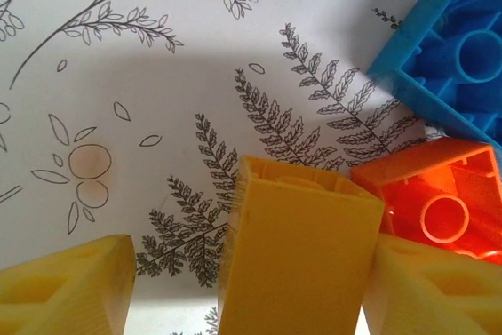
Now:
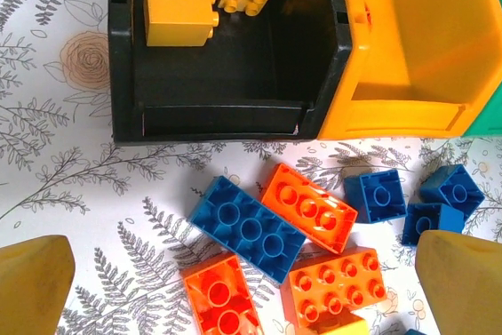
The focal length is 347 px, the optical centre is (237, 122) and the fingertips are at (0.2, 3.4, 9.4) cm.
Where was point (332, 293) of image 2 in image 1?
out of view
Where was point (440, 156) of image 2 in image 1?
out of view
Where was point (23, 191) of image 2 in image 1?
[65, 5]
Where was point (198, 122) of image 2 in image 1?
out of view
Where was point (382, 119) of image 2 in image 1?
out of view
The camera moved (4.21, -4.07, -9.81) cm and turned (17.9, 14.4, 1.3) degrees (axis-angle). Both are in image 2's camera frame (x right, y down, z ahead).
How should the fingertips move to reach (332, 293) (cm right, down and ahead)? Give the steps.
Same point in image 1: out of view, so can't triangulate
Depth by eye ≈ 20.6 cm
Right of the camera ≈ 5.7 cm
Down from the camera ≈ 10.3 cm
Offset = (right, down, depth) − fingertips = (5.7, 10.3, 20.6) − (0.2, 3.4, 9.4) = (5.5, 6.9, 11.2) cm
If I closed now, would that point be between the fingertips? no
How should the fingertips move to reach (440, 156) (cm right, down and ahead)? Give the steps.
Same point in image 1: out of view, so can't triangulate
Depth by eye ≈ 28.0 cm
Right of the camera = (x − centre x) × depth / focal length = (440 − 237) × 28.0 / 347 = 16.4 cm
Down from the camera = (y − centre y) × depth / focal length = (156 − 122) × 28.0 / 347 = 2.7 cm
Offset = (right, down, depth) − fingertips = (16.4, 2.7, 28.0) − (0.2, 3.4, 9.4) = (16.2, -0.7, 18.6) cm
If I closed now, would that point be between the fingertips? no
